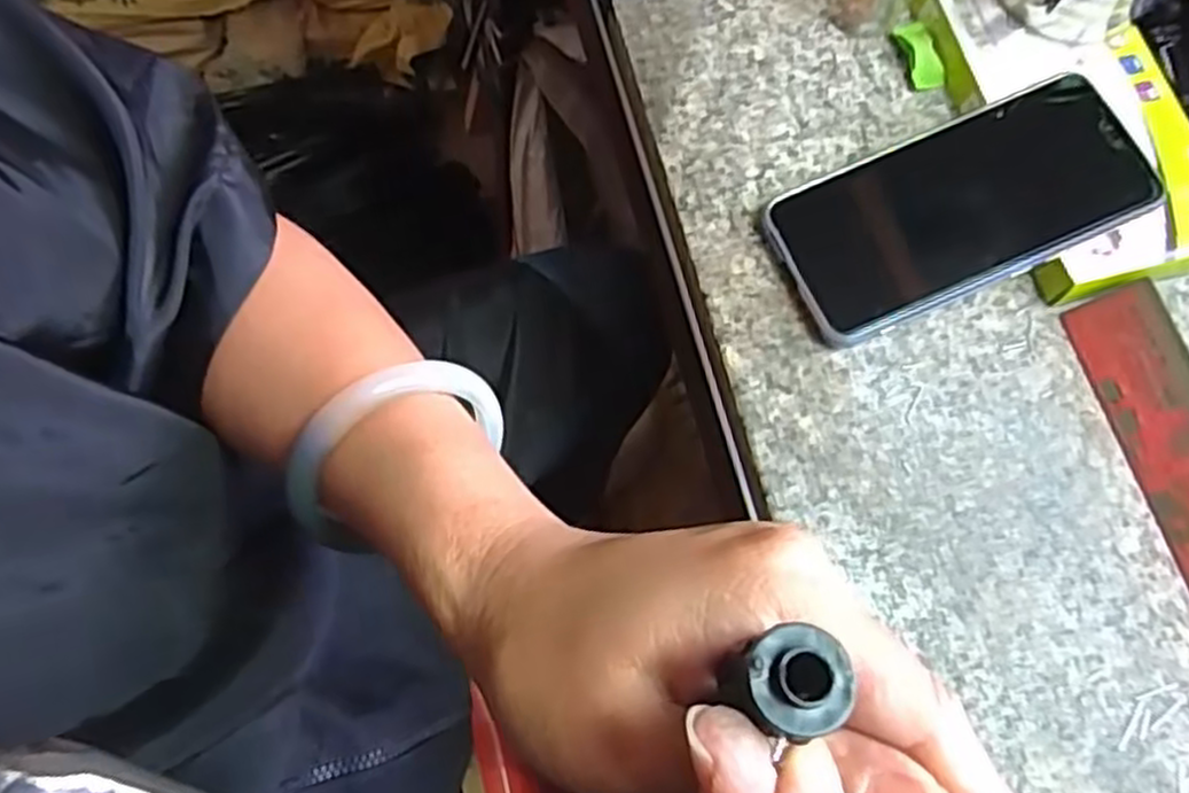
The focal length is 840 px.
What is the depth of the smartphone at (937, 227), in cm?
36.5
